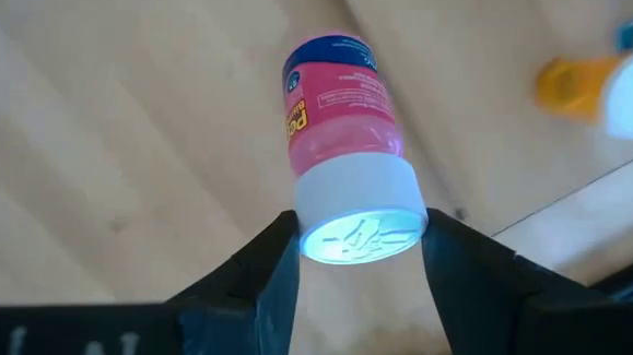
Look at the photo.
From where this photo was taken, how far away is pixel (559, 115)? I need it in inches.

It's about 10.4 in away.

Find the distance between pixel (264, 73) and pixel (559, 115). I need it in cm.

My estimate is 22.9 cm.

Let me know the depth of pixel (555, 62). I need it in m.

0.242 m, roughly.

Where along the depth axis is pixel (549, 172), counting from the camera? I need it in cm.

Roughly 28.0 cm.

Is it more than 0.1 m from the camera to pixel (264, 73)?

yes

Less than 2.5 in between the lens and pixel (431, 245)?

no

